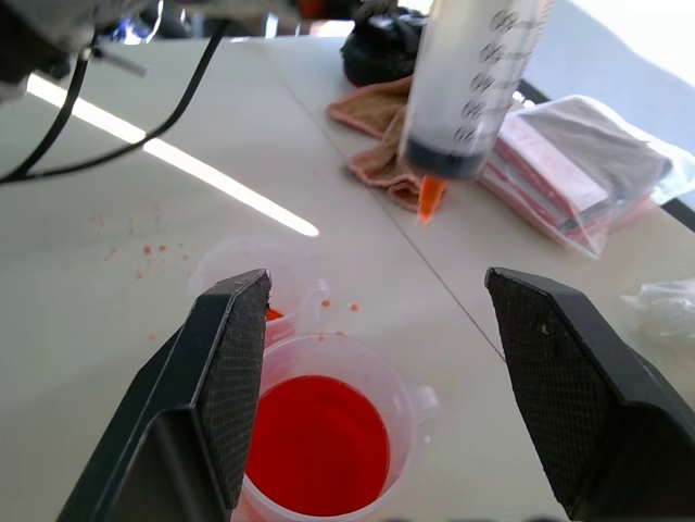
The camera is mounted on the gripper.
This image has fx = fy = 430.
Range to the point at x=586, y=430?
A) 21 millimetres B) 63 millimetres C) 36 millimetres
B
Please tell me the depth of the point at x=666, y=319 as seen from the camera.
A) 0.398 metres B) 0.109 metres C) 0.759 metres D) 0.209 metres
A
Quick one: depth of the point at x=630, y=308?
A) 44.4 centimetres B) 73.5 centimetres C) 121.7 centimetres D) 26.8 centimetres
A
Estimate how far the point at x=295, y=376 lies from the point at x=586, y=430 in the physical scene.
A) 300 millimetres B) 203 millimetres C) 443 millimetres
B
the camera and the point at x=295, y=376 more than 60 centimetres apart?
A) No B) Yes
A
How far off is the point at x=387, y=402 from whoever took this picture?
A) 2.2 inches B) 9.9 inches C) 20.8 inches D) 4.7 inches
B
